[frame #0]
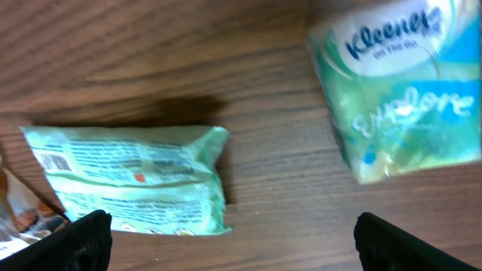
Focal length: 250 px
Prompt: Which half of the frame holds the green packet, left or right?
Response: left

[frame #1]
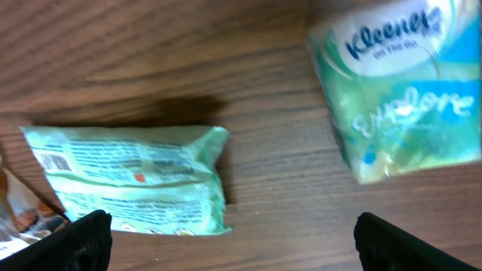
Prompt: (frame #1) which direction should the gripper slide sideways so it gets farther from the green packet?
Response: right

